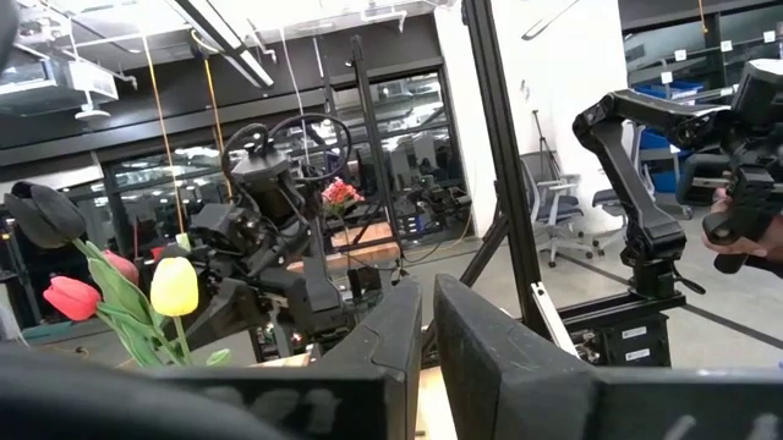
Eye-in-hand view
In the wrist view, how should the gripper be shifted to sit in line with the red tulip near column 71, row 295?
left: 29.0 cm and down: 11.9 cm

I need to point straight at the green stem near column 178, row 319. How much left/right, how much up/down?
left: 21.1 cm and down: 15.3 cm

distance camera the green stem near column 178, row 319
36.5 cm

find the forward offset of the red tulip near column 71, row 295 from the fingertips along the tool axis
20.0 cm

